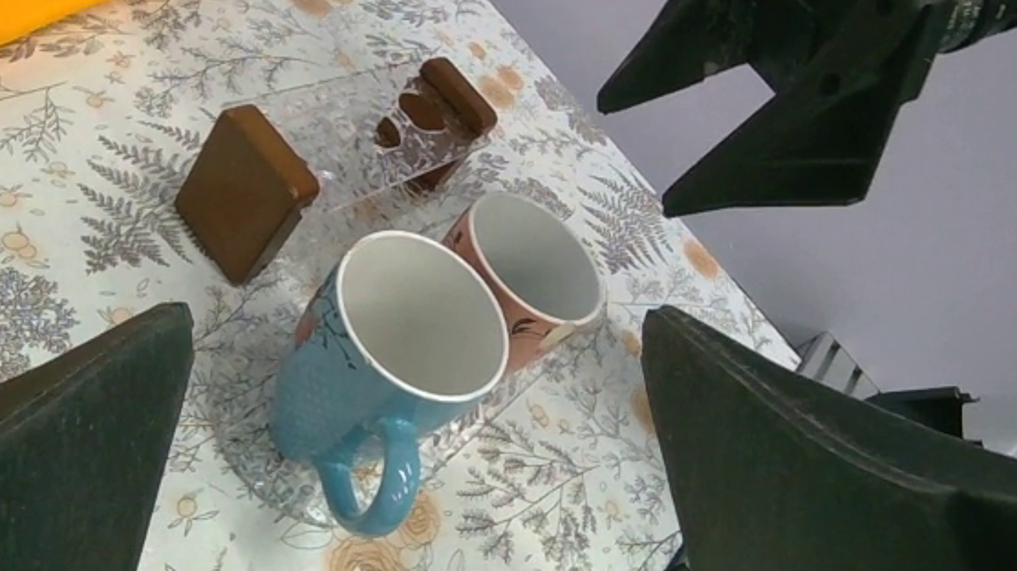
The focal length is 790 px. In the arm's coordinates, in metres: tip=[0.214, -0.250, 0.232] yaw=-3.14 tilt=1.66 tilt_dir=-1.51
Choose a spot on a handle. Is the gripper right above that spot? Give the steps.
Handle: pixel (375, 522)
Spot straight below the gripper: below the image
Error right in the image ~ 0.069 m
Error up in the image ~ 0.037 m
Image right, in the arm's axes = (cos(yaw), sin(yaw)) = (cos(-3.14), sin(-3.14)) = (-1.000, -0.002)
Image up, in the arm's axes = (-sin(yaw), cos(yaw)) = (0.002, -1.000)
Move = error right * image right + error up * image up = 0.069 * (-1.000, -0.002) + 0.037 * (0.002, -1.000) = (-0.069, -0.037) m
Target = tip + move = (0.214, -0.250) + (-0.069, -0.037) = (0.145, -0.287) m
Distance to move = sqrt((-0.069)**2 + (-0.037)**2) = 0.078 m
Lined up (within 0.02 m)? 0.078 >= 0.02, so no
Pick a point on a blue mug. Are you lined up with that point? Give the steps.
Blue mug: pixel (385, 293)
Spot straight below the gripper: below the image
Error right in the image ~ 0.065 m
Error up in the image ~ 0.143 m
Image right, in the arm's axes = (cos(yaw), sin(yaw)) = (cos(-3.14), sin(-3.14)) = (-1.000, -0.002)
Image up, in the arm's axes = (-sin(yaw), cos(yaw)) = (0.002, -1.000)
Move = error right * image right + error up * image up = 0.065 * (-1.000, -0.002) + 0.143 * (0.002, -1.000) = (-0.065, -0.143) m
Target = tip + move = (0.214, -0.250) + (-0.065, -0.143) = (0.149, -0.393) m
Distance to move = sqrt((-0.065)**2 + (-0.143)**2) = 0.157 m
Lined up (within 0.02 m)? 0.157 >= 0.02, so no
